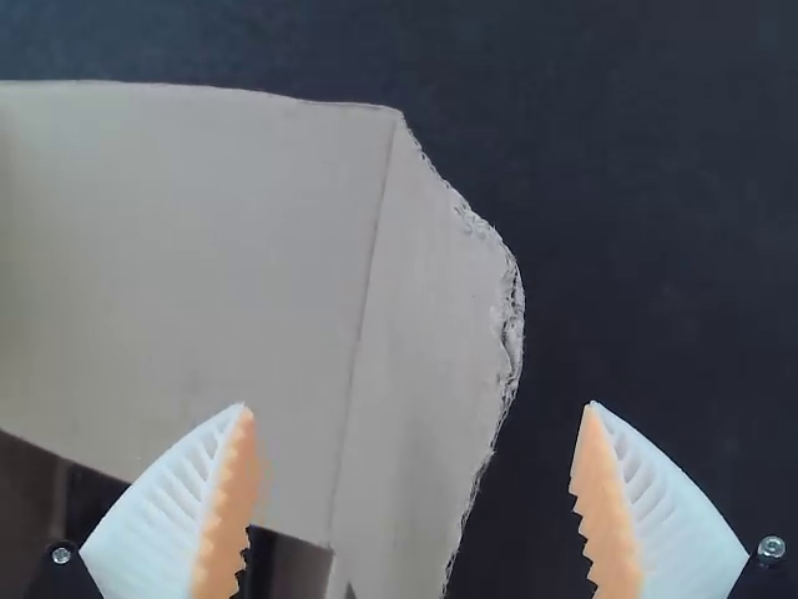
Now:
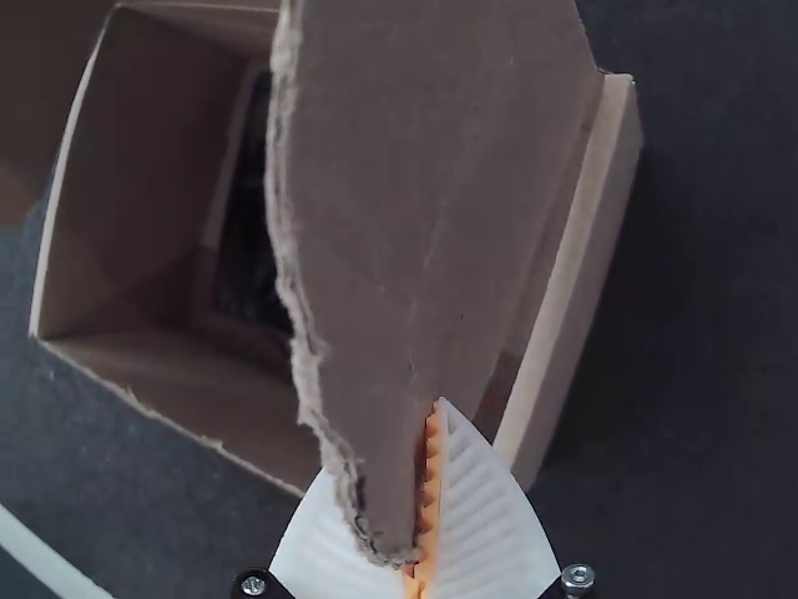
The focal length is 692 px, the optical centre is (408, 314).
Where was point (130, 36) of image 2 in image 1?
out of view
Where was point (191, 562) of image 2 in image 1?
out of view
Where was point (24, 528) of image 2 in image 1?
out of view
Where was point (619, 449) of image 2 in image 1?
out of view
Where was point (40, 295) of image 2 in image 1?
out of view
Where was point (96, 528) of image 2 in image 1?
out of view
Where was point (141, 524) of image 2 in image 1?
out of view
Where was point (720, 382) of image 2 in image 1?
out of view
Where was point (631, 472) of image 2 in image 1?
out of view
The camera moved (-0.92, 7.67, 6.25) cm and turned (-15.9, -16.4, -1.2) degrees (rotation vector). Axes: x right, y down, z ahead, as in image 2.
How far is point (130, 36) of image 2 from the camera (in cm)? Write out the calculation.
Match in image 1: out of view, so can't triangulate
Depth: about 21.0 cm
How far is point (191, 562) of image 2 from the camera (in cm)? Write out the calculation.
Match in image 1: out of view, so can't triangulate
Depth: about 30.8 cm
